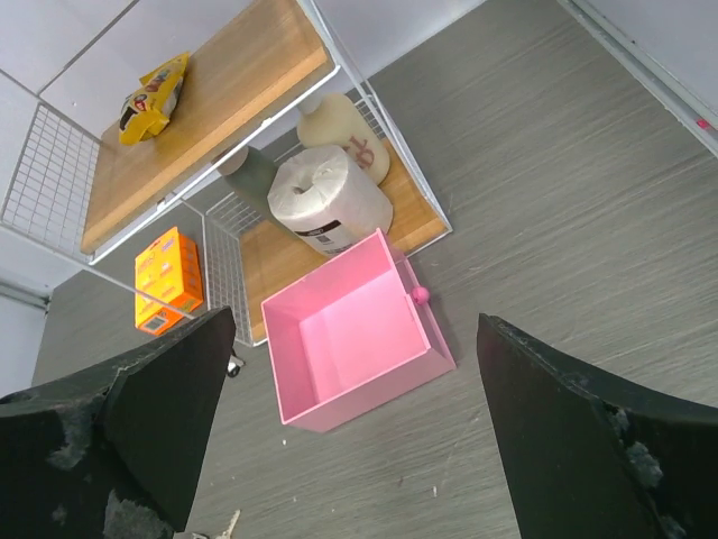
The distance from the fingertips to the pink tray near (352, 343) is 0.37 meters.
